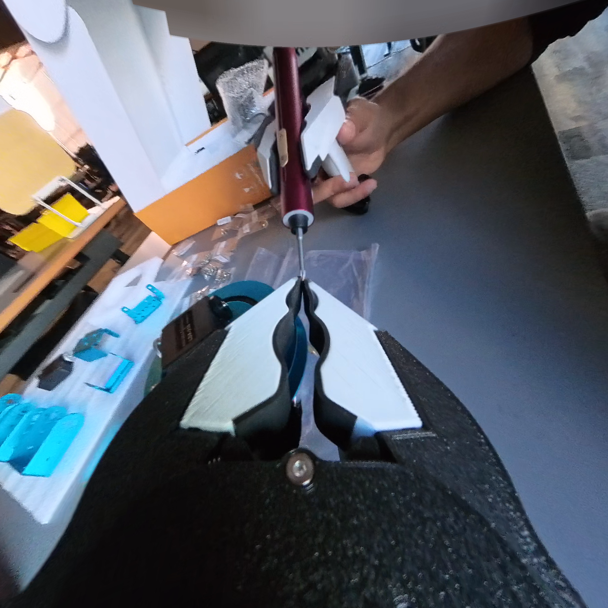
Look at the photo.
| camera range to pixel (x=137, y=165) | 407mm |
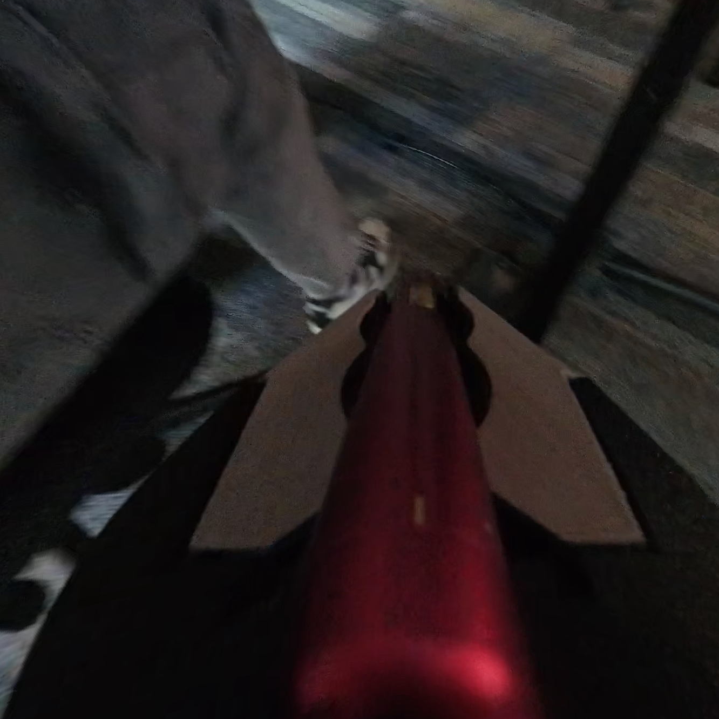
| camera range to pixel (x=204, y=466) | 81mm |
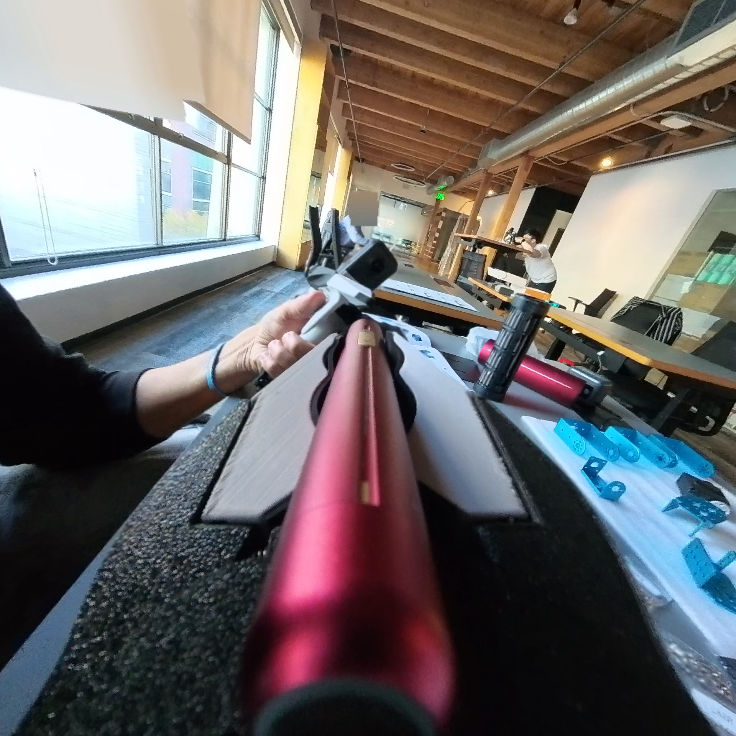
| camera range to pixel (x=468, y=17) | 3410mm |
